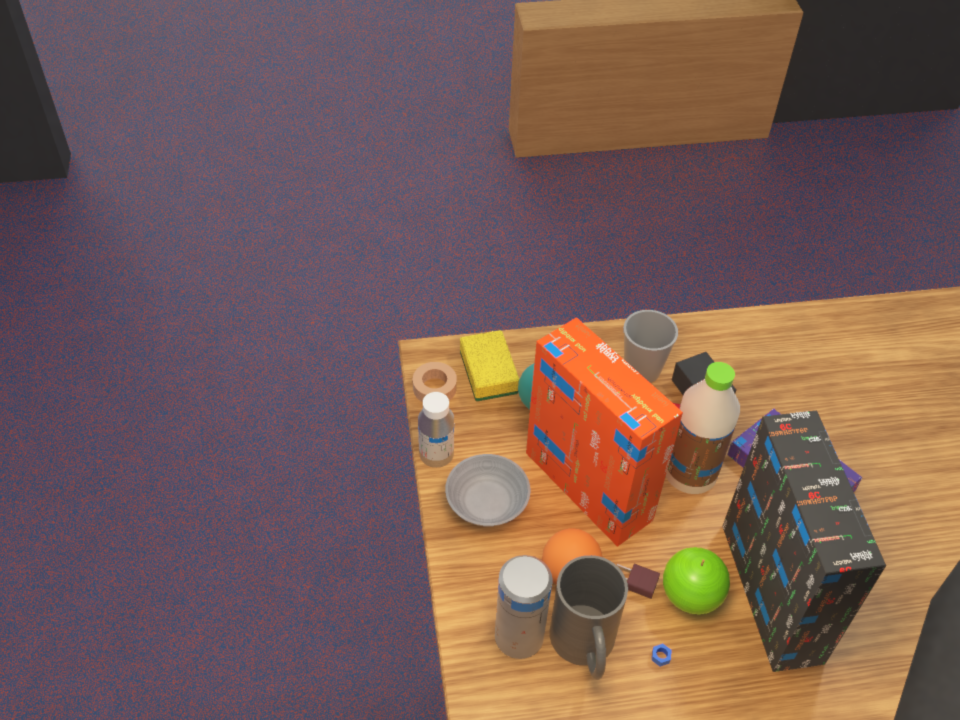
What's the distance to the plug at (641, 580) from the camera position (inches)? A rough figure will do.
47 inches

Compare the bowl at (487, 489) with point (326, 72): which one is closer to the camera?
The bowl at (487, 489)

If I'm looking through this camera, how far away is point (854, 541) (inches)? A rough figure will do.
40 inches

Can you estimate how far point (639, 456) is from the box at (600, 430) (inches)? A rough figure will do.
2 inches

